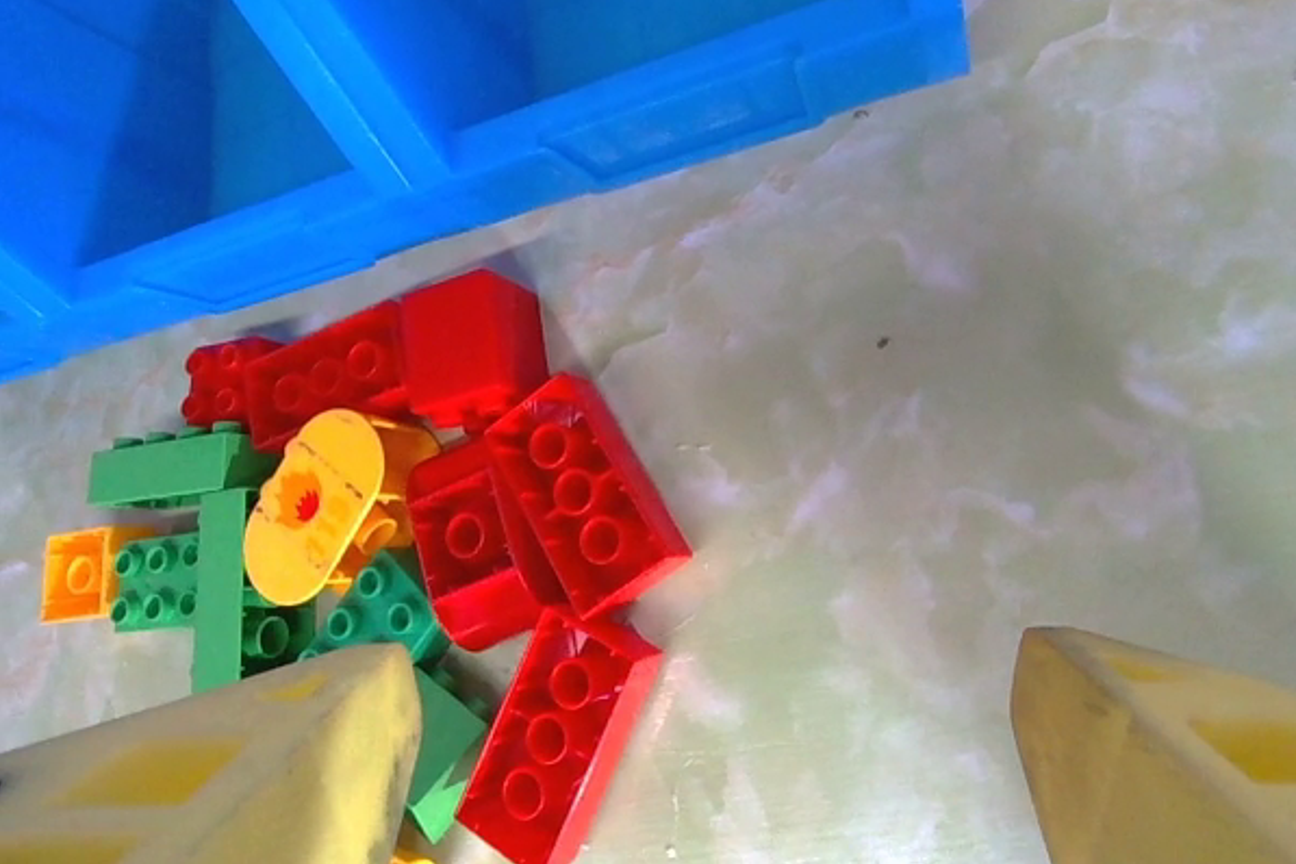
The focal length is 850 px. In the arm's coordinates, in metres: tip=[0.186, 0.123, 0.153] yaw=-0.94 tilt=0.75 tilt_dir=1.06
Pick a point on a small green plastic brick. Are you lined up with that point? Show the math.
Small green plastic brick: at (159, 567)
Going straight down, the gripper lands at: (912, 601)
Gap right in the picture ~ -0.251 m
Gap up in the picture ~ 0.012 m
Picture right, in the arm's axes = (cos(yaw), sin(yaw)) = (cos(-0.94), sin(-0.94)) = (0.590, -0.808)
Picture up, in the arm's axes = (-sin(yaw), cos(yaw)) = (0.808, 0.590)
Move = gap right * picture right + gap up * picture up = -0.251 * (0.590, -0.808) + 0.012 * (0.808, 0.590) = (-0.138, 0.210) m
Target = tip + move = (0.186, 0.123) + (-0.138, 0.210) = (0.048, 0.333) m
Length of the move = sqrt((-0.138)**2 + 0.210**2) = 0.251 m
Lined up (within 0.02 m)? 0.251 >= 0.02, so no
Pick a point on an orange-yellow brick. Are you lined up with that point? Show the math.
Orange-yellow brick: at (77, 582)
Going straight down, the gripper lands at: (912, 601)
Gap right in the picture ~ -0.293 m
Gap up in the picture ~ 0.008 m
Picture right, in the arm's axes = (cos(yaw), sin(yaw)) = (cos(-0.94), sin(-0.94)) = (0.590, -0.808)
Picture up, in the arm's axes = (-sin(yaw), cos(yaw)) = (0.808, 0.590)
Move = gap right * picture right + gap up * picture up = -0.293 * (0.590, -0.808) + 0.008 * (0.808, 0.590) = (-0.166, 0.241) m
Target = tip + move = (0.186, 0.123) + (-0.166, 0.241) = (0.020, 0.364) m
Length of the move = sqrt((-0.166)**2 + 0.241**2) = 0.293 m
Lined up (within 0.02 m)? 0.293 >= 0.02, so no
